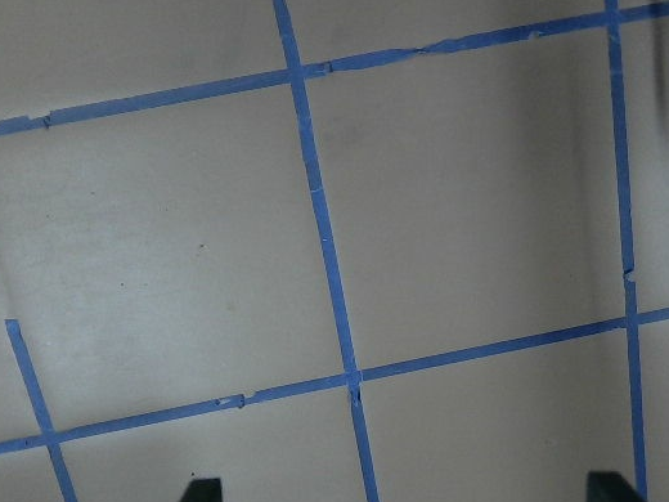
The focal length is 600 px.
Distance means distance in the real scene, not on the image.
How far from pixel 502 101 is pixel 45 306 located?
37.7cm

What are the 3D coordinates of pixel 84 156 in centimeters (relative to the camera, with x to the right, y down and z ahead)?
(-18.0, -6.8, 43.9)

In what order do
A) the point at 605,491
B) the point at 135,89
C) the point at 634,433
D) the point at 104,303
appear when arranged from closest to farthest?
the point at 605,491, the point at 135,89, the point at 104,303, the point at 634,433

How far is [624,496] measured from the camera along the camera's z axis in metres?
0.125

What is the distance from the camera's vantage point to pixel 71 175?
442mm

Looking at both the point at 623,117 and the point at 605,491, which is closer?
the point at 605,491

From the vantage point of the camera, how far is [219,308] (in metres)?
0.467

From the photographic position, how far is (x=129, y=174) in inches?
17.46

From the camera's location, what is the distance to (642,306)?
19.15 inches

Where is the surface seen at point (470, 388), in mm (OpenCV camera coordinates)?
(113, 115, 493)

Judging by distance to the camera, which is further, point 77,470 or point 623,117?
point 77,470

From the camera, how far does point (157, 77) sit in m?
0.431

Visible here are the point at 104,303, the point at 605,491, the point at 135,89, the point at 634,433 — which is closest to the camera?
the point at 605,491

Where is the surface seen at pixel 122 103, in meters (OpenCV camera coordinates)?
(-0.150, -0.104, 0.433)

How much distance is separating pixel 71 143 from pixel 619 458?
1.697 ft

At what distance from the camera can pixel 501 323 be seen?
483 mm

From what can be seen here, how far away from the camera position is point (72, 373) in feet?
1.548

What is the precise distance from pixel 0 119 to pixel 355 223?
10.31 inches

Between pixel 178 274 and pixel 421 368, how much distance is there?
0.208m

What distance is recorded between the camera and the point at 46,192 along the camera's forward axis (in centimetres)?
44.3

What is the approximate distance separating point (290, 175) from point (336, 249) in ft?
0.216

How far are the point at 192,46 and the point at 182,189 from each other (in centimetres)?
10.0
